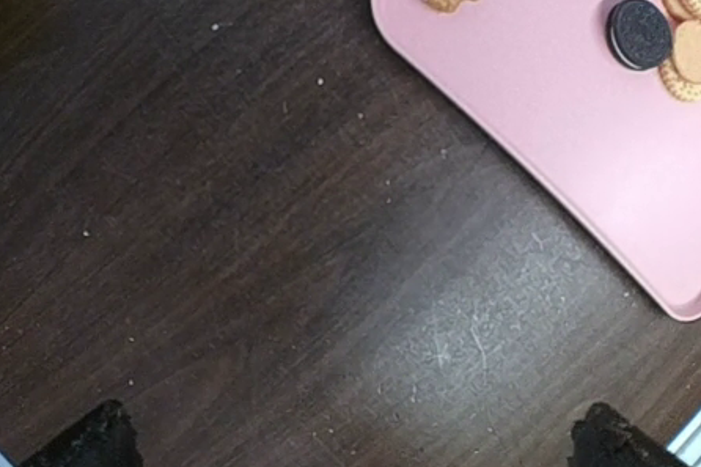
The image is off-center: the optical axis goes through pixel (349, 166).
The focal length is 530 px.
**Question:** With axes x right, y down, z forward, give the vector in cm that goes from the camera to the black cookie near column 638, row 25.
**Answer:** 17.8, -8.7, 28.5

